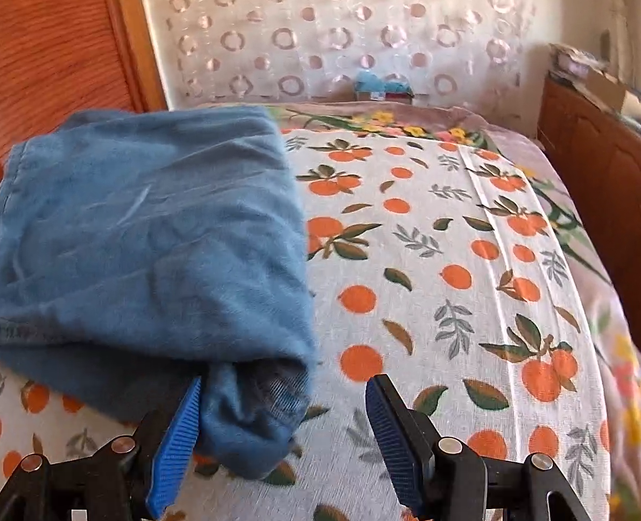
point (562, 347) vs point (372, 176) closest ... point (562, 347)
point (348, 379) depth (from camera) ... 7 inches
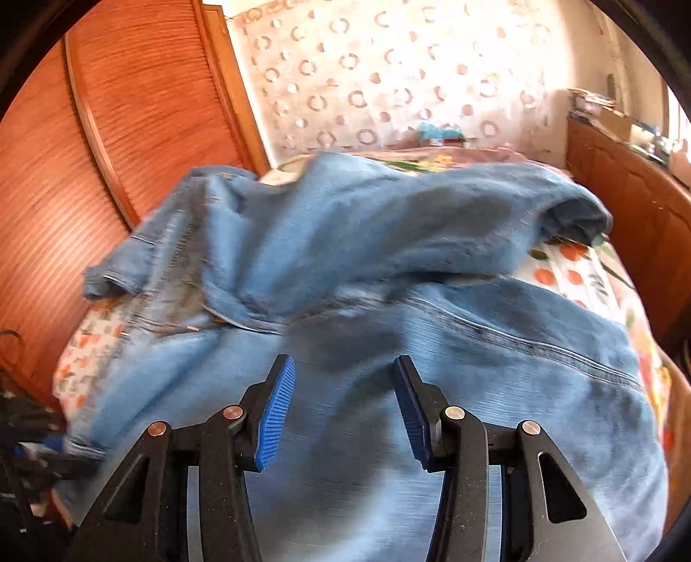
point (344, 103) vs point (354, 150) closest ... point (344, 103)
point (324, 102) depth (from camera) ... 65 inches
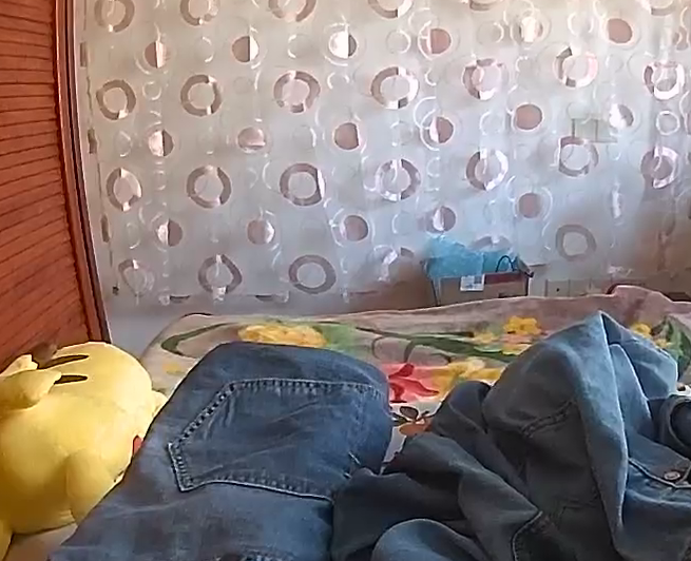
point (529, 109) depth (from camera) ... 81 inches
